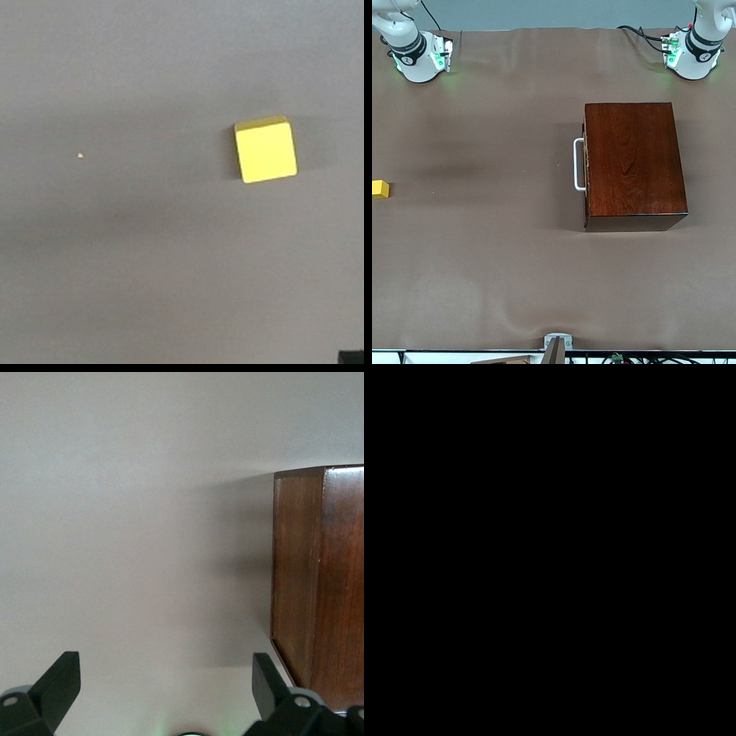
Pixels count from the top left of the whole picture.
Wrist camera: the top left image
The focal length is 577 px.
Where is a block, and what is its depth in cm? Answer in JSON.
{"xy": [263, 152], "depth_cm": 54.1}
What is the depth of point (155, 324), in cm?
62.1
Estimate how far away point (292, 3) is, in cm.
54.1
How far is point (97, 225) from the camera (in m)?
0.598
